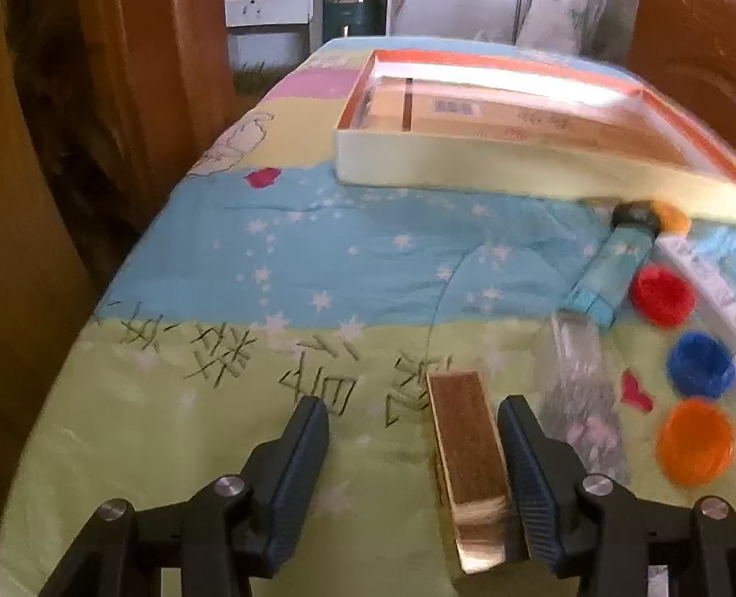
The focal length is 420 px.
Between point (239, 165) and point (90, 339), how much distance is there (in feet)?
0.47

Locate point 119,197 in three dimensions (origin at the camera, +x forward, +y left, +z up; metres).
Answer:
(0.194, 0.139, 0.055)

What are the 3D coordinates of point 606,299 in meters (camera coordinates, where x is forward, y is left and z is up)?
(0.148, -0.096, 0.000)

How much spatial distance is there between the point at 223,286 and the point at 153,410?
6.2 centimetres

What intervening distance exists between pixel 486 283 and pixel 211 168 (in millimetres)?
187

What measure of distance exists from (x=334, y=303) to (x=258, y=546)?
106 millimetres

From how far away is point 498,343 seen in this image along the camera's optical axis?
0.483ft

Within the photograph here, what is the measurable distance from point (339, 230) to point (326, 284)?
38 mm

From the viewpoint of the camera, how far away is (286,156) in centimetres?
25.3

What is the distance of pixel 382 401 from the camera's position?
5.14 inches

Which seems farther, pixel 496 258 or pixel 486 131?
pixel 486 131

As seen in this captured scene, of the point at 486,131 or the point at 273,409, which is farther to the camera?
the point at 486,131

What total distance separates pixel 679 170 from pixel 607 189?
0.171ft

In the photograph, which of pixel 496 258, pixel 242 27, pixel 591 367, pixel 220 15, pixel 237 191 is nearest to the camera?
pixel 591 367

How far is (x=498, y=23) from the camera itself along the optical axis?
1693mm

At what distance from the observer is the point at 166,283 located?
0.558 feet

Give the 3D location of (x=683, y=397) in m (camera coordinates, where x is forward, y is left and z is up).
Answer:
(0.121, -0.119, -0.039)

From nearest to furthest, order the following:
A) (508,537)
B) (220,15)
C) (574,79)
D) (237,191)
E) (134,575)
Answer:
(134,575)
(508,537)
(237,191)
(220,15)
(574,79)

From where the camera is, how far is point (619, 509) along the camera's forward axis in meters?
0.06

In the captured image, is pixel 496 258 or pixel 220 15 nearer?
pixel 496 258

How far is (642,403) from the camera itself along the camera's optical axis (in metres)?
0.12

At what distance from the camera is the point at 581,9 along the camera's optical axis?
109.1 centimetres

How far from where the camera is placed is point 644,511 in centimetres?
6.3
